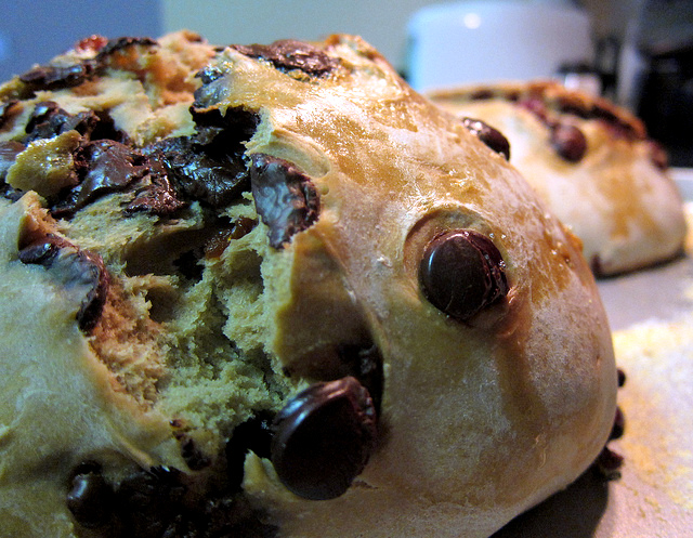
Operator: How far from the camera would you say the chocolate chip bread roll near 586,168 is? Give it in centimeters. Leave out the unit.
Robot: 28.4
